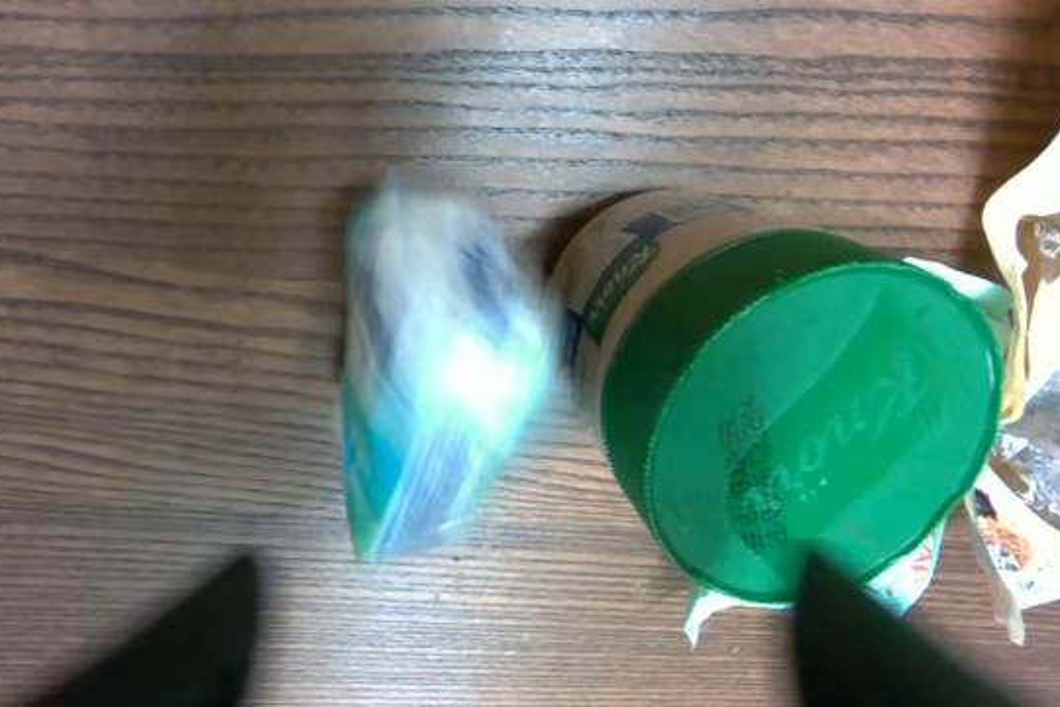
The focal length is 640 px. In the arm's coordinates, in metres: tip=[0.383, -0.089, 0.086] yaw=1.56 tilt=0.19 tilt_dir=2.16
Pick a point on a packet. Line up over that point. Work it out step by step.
Packet: pixel (450, 364)
Where the gripper would land: (468, 433)
Error right in the image: about -0.003 m
Error up in the image: about 0.016 m
Image right, in the arm's axes = (cos(yaw), sin(yaw)) = (cos(1.56), sin(1.56)) = (0.011, 1.000)
Image up, in the arm's axes = (-sin(yaw), cos(yaw)) = (-1.000, 0.011)
Move = error right * image right + error up * image up = -0.003 * (0.011, 1.000) + 0.016 * (-1.000, 0.011) = (-0.016, -0.003) m
New position = tip + move = (0.383, -0.089) + (-0.016, -0.003) = (0.367, -0.092) m
Distance to move = sqrt((-0.016)^2 + (-0.003)^2) = 0.016 m
Already lined up (within 0.02 m)? 0.016 < 0.02, so yes
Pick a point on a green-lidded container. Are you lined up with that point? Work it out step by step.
Green-lidded container: pixel (786, 362)
Where the gripper would land: (468, 433)
Error right in the image: about 0.046 m
Error up in the image: about 0.029 m
Image right, in the arm's axes = (cos(yaw), sin(yaw)) = (cos(1.56), sin(1.56)) = (0.011, 1.000)
Image up, in the arm's axes = (-sin(yaw), cos(yaw)) = (-1.000, 0.011)
Move = error right * image right + error up * image up = 0.046 * (0.011, 1.000) + 0.029 * (-1.000, 0.011) = (-0.028, 0.046) m
New position = tip + move = (0.383, -0.089) + (-0.028, 0.046) = (0.355, -0.043) m
Distance to move = sqrt((-0.028)^2 + 0.046^2) = 0.054 m
Lined up (within 0.02 m)? 0.054 >= 0.02, so no
